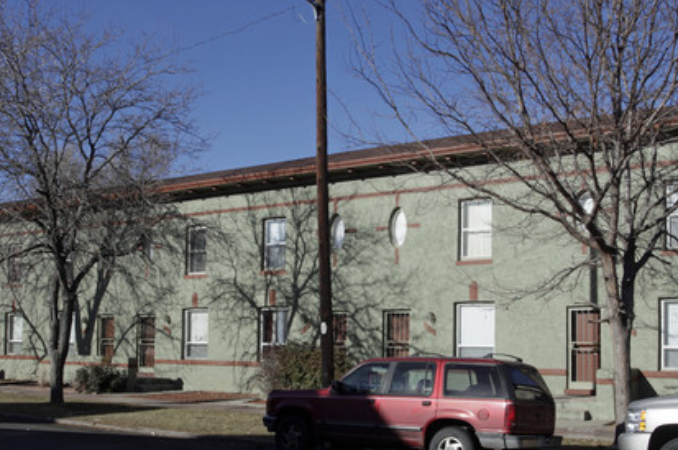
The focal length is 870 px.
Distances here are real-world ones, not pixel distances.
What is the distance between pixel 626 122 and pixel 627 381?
3.92 meters

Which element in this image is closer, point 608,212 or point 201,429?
point 608,212

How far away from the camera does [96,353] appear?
30.5 meters

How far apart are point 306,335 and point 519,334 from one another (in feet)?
22.1

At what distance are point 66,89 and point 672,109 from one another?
14.3 meters

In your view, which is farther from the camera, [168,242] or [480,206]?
[168,242]

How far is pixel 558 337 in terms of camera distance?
2054 cm

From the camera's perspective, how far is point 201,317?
2793 cm

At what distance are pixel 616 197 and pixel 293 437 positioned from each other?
20.6ft

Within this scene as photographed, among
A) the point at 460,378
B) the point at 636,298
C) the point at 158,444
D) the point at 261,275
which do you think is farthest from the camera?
the point at 261,275

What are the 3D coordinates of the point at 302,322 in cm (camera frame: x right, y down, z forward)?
(-105, 285, 2534)

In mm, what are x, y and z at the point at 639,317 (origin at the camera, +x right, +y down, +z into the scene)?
(6806, 2103, 19534)

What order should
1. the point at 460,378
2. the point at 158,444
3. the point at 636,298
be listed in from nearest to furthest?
the point at 460,378, the point at 158,444, the point at 636,298

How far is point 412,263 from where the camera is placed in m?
23.2

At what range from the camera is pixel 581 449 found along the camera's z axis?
48.4 ft

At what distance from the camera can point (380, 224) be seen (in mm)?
23893

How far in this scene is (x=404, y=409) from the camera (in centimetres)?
1275

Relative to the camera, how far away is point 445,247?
74.1 ft

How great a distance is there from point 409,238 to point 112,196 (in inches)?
305

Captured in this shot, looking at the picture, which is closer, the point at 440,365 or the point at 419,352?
the point at 440,365

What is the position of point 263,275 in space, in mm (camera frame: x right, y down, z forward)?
(-2283, 1522, 26370)

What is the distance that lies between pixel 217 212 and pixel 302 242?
358cm

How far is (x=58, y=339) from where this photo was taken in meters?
24.0
